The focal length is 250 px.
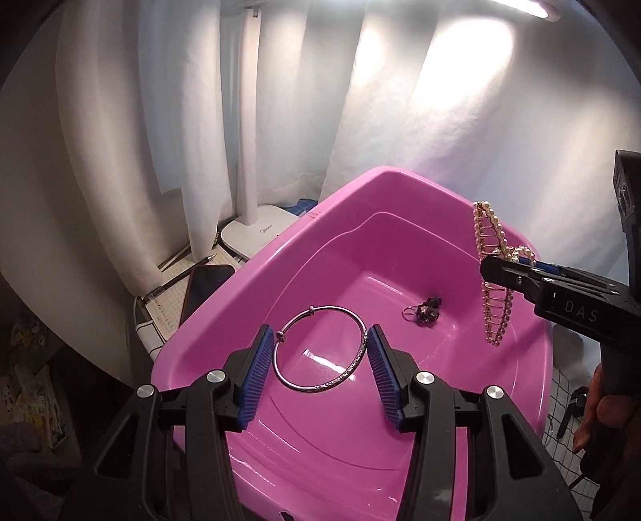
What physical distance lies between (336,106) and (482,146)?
0.852 feet

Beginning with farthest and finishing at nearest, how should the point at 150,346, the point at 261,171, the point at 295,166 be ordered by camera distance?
the point at 295,166 → the point at 261,171 → the point at 150,346

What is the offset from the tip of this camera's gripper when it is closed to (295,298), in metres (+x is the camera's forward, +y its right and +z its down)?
(0.102, -0.024, -0.006)

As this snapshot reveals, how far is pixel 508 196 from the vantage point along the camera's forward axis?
274mm

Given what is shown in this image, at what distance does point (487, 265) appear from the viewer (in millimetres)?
138

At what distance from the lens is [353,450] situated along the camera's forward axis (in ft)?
0.76

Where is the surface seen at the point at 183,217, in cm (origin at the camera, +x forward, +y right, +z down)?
(37.4, -24.0, -8.9)

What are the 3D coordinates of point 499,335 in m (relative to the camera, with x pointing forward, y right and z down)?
(0.149, 0.139, 0.052)

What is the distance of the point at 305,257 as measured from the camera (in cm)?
21.4

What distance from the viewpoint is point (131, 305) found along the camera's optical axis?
1.218 ft

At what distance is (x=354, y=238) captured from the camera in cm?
30.5

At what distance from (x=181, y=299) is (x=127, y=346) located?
0.793 ft

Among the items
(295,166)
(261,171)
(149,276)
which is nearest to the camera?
(149,276)

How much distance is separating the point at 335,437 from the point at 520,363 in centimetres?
22.1

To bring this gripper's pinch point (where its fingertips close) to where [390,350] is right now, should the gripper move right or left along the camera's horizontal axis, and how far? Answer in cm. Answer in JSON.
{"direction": "right", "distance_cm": 2.8}

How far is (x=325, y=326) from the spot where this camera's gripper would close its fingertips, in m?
0.21

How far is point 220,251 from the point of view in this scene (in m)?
0.41

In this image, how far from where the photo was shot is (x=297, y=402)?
0.881 ft

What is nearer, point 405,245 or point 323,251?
point 323,251

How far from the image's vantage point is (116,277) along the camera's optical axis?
315 mm

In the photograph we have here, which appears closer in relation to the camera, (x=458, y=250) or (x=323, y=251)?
(x=323, y=251)

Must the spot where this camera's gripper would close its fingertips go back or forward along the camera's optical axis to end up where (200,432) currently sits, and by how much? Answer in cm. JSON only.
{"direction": "back", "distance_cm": 8.2}

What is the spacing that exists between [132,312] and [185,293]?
16.8cm

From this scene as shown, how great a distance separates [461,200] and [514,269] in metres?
0.18

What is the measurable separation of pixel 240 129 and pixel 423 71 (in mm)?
258

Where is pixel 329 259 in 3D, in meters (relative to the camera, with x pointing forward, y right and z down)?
(0.264, 0.009, -0.010)
